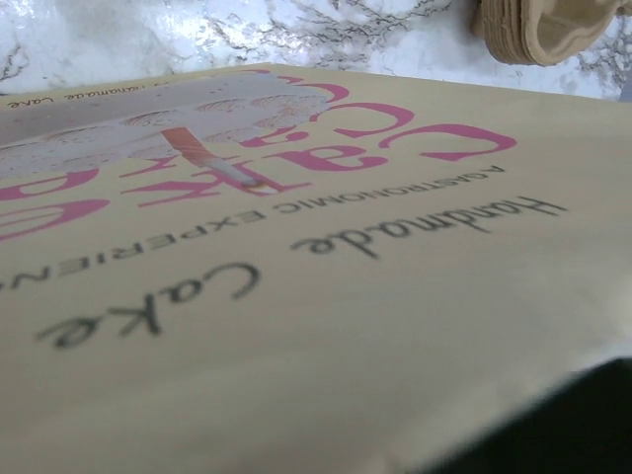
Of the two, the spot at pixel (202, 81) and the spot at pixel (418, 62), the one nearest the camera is the spot at pixel (202, 81).
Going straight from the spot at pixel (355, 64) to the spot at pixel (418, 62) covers 68mm.
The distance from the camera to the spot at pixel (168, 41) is 235mm.
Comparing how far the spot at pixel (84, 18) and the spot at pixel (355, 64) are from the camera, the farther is the spot at pixel (355, 64).
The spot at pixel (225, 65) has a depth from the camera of 257mm.
